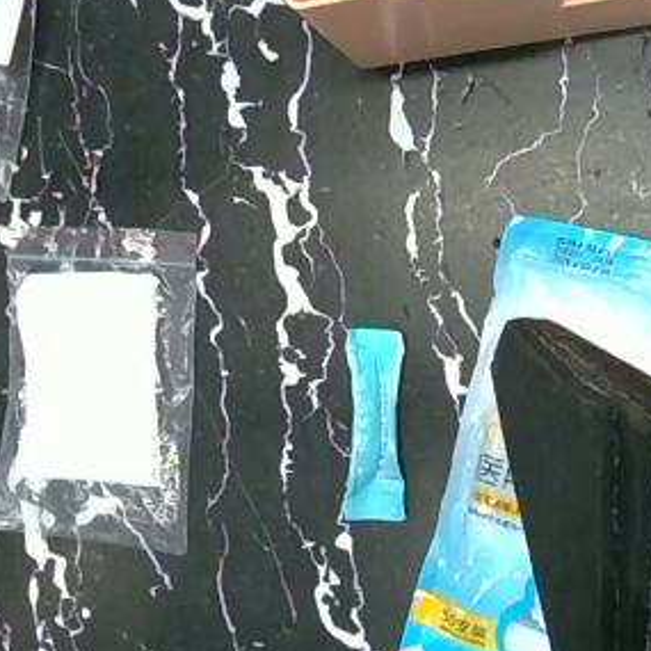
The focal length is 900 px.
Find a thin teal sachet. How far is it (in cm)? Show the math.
Pixel: (373, 421)
Opposite edges: (374, 330), (374, 521)
Span in pixels = 521 - 330 = 191 px
True span ≈ 7.4 cm
Depth = focal length * true span / span in pixels = 900 * 7.4 / 191 = 34.9 cm
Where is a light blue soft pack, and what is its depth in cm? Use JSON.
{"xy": [608, 295], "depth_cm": 31.9}
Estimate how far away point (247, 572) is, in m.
0.37
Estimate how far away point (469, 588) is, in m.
0.33
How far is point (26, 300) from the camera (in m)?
0.40
